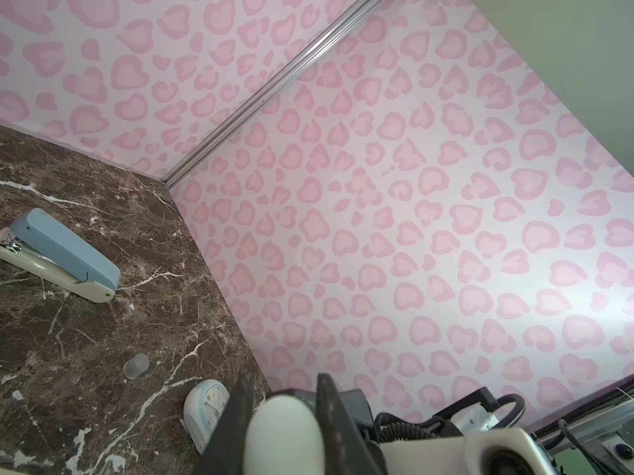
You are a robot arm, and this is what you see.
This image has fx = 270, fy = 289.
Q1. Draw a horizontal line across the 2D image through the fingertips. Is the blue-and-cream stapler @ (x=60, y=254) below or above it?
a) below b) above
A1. b

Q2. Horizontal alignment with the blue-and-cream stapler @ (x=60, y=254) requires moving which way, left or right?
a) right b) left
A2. b

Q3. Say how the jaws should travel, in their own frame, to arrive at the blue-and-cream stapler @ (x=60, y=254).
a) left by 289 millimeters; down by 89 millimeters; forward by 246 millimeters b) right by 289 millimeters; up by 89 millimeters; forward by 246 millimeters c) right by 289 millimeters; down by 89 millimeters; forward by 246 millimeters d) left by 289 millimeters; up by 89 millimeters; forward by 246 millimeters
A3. a

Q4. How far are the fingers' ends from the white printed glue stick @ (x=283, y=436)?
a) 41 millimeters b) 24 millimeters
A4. b

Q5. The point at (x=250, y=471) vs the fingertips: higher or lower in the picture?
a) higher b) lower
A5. b

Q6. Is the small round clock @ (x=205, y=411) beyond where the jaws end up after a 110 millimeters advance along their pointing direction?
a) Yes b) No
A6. a

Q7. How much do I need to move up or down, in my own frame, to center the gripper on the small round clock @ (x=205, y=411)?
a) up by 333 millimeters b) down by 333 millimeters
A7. b

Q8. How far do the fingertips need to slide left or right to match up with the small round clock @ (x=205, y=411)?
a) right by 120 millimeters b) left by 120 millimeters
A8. b

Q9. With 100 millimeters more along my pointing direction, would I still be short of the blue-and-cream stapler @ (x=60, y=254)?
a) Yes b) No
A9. a

